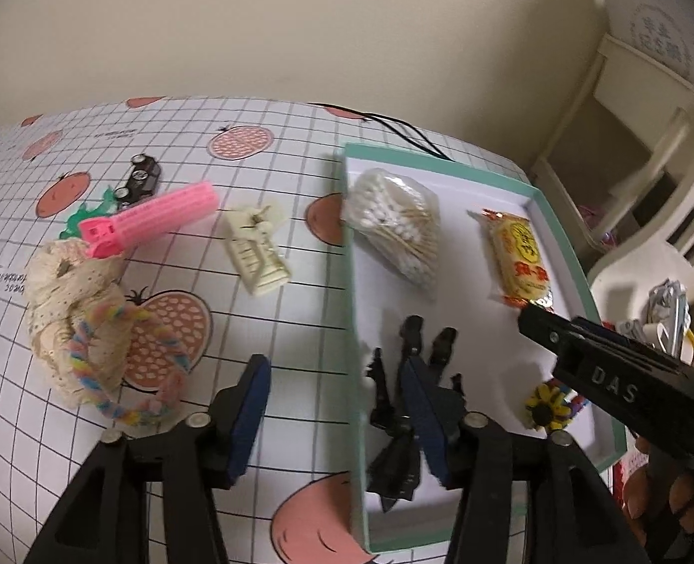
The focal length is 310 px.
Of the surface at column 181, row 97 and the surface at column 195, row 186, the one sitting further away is the surface at column 181, row 97.
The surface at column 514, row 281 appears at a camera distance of 8.6 inches.
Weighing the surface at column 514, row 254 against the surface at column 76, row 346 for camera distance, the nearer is the surface at column 76, row 346.
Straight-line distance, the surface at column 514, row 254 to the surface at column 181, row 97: 17.3 inches.
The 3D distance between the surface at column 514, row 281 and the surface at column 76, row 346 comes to 11.7 inches.
